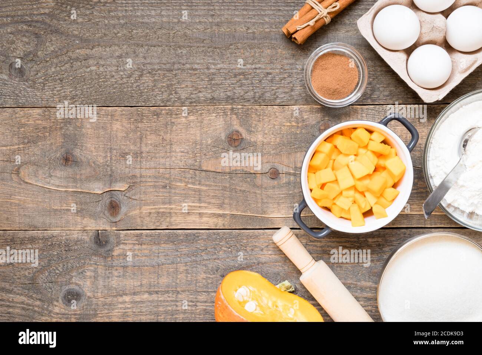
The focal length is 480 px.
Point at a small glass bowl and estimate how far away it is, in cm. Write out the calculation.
Location: (346, 53)
Opposite edges: (330, 43), (346, 105)
Apparent size = √((346 - 330)² + (105 - 43)²) = 64 px
True size ≈ 6.5 cm
Distance from the camera = focal length · true size / apparent size = 480 · 6.5 / 64 = 48.8 cm
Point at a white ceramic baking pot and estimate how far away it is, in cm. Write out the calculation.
Location: (399, 185)
Opposite edges: (307, 232), (412, 125)
Apparent size = √((412 - 307)² + (232 - 125)²) = 150 px
True size ≈ 14.1 cm
Distance from the camera = focal length · true size / apparent size = 480 · 14.1 / 150 = 45.1 cm
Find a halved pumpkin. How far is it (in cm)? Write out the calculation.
Location: (258, 300)
Opposite edges: (216, 293), (320, 314)
Apparent size = √((320 - 216)² + (314 - 293)²) = 106 px
True size ≈ 10.2 cm
Distance from the camera = focal length · true size / apparent size = 480 · 10.2 / 106 = 46.2 cm
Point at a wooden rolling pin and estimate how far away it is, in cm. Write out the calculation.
Location: (321, 280)
Opposite edges: (276, 231), (356, 321)
Apparent size = √((356 - 276)² + (321 - 231)²) = 120 px
True size ≈ 11.7 cm
Distance from the camera = focal length · true size / apparent size = 480 · 11.7 / 120 = 46.8 cm
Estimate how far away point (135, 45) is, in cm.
49.9
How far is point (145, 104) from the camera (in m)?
0.499
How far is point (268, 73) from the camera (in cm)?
49.7
